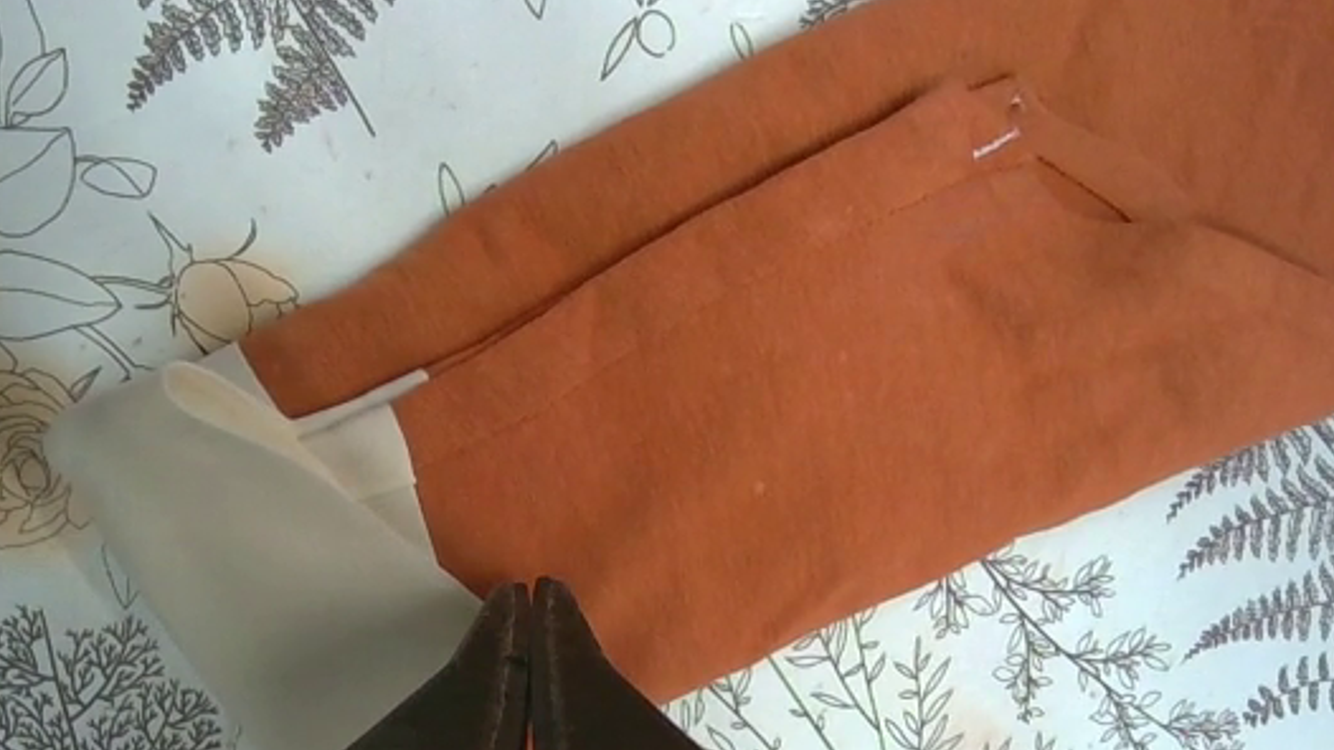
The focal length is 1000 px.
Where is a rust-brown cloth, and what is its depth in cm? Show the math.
Pixel: (987, 257)
Opposite edges: (769, 53), (1023, 532)
Span in pixels = sqrt((1023 - 769)**2 + (532 - 53)**2) = 542 px
Real span ~ 9.6 cm
Distance = focal length * real span / span in pixels = 1000 * 9.6 / 542 = 17.7 cm
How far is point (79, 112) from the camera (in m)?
0.142
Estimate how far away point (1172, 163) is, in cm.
17.6
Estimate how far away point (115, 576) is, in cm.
15.3
